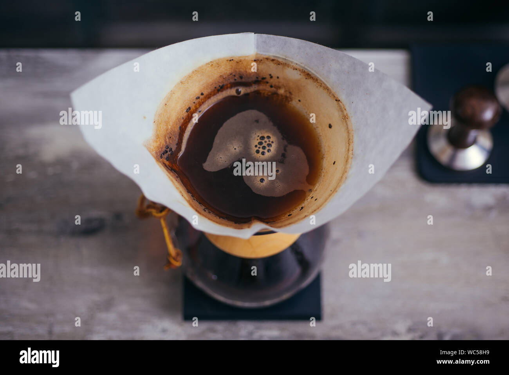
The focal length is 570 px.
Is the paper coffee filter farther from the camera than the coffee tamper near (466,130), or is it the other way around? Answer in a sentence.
The coffee tamper is farther.
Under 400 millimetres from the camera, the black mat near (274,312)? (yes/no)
No.
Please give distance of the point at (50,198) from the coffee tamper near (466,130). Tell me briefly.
385 millimetres or so.
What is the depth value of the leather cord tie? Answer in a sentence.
I'd estimate 399 millimetres.
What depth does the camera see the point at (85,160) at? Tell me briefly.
Depth: 538 millimetres.
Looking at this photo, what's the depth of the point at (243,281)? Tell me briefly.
448 millimetres or so.
